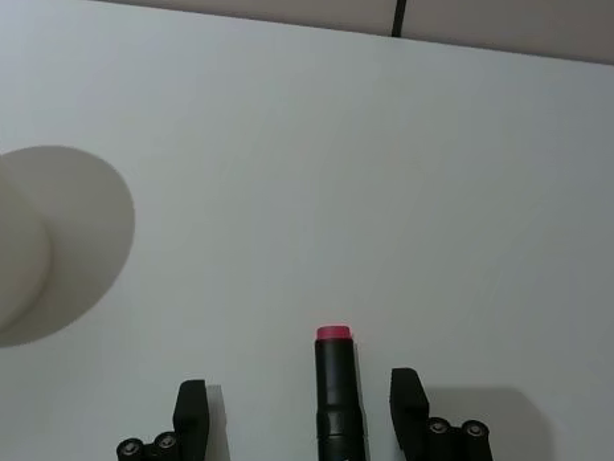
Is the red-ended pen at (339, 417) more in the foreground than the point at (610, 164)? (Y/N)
Y
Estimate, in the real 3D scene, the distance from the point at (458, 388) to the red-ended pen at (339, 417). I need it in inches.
I'd say 2.0 inches.
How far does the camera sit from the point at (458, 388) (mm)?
I'd say 197 millimetres.
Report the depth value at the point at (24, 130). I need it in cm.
25.6 centimetres or so.
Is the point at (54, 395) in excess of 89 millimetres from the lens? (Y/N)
Y
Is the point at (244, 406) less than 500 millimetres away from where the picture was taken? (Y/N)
Y
